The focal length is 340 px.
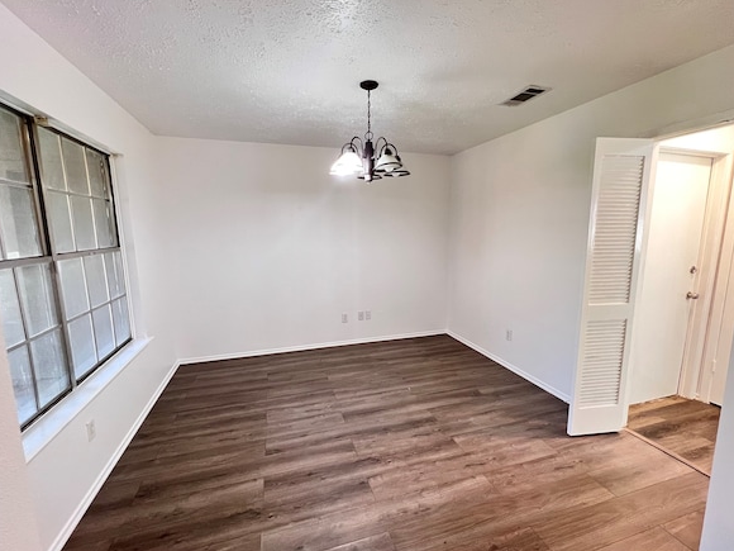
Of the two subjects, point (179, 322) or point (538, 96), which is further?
point (179, 322)

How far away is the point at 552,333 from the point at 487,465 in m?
1.47

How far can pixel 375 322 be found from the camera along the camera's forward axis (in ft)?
15.1

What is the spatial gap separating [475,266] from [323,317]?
2019mm

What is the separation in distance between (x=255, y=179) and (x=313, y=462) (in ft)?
9.81

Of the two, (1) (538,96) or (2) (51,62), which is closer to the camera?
(2) (51,62)

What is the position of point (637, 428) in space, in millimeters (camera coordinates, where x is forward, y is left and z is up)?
(2592, -2094, -1188)

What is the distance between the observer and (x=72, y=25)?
164 centimetres

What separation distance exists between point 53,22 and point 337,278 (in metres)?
3.16

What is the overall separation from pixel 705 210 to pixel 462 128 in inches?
85.0

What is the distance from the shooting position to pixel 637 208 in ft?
7.62

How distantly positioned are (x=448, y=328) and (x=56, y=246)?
428cm

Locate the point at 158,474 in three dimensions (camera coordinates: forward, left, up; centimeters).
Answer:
(216, 131, -126)

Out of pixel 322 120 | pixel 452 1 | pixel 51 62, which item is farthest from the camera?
pixel 322 120

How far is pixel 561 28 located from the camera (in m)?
1.66

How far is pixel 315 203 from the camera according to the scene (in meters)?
4.12

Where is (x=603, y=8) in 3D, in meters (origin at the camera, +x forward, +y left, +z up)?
(1.51, -1.04, 1.18)

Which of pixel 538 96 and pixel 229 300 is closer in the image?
pixel 538 96

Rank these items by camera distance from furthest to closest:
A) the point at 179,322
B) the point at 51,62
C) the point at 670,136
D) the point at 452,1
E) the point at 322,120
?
the point at 179,322 > the point at 322,120 > the point at 670,136 > the point at 51,62 > the point at 452,1

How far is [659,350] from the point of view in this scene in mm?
2936

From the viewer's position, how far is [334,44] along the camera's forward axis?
181 cm

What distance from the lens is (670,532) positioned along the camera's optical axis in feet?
5.56

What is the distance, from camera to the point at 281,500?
194 centimetres
